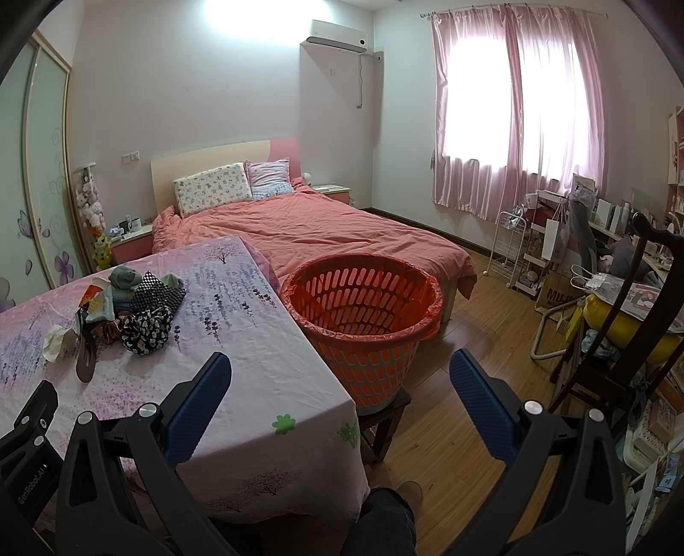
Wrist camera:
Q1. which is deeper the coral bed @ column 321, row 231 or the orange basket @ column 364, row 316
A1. coral bed

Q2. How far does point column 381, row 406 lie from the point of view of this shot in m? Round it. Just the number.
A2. 0.5

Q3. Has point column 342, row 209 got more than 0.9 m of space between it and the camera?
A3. yes

